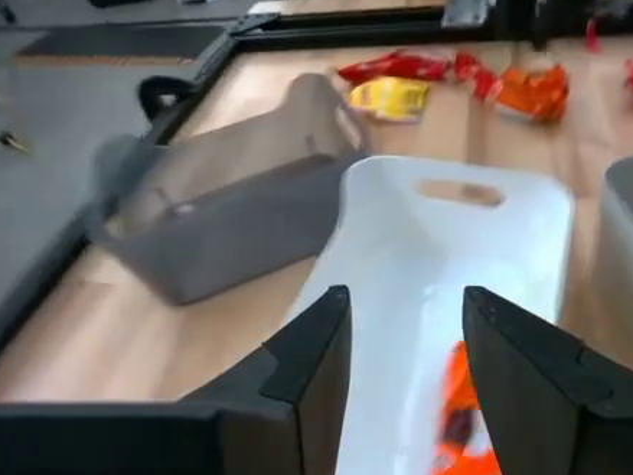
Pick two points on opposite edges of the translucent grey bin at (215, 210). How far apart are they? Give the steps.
True size ≈ 18.7 cm
Opposite edges: (96, 242), (367, 147)
Size in the image = sqrt((367 - 96)^2 + (242 - 147)^2) = 287 px
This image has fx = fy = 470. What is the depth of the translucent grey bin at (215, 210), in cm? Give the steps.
Distance from the camera = focal length * true size / size in the image = 470 * 18.7 / 287 = 30.6 cm
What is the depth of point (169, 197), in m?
0.424
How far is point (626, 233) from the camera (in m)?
0.249
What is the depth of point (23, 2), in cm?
392.3
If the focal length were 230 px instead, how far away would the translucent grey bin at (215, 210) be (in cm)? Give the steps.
Distance from the camera = focal length * true size / size in the image = 230 * 18.7 / 287 = 15.0 cm
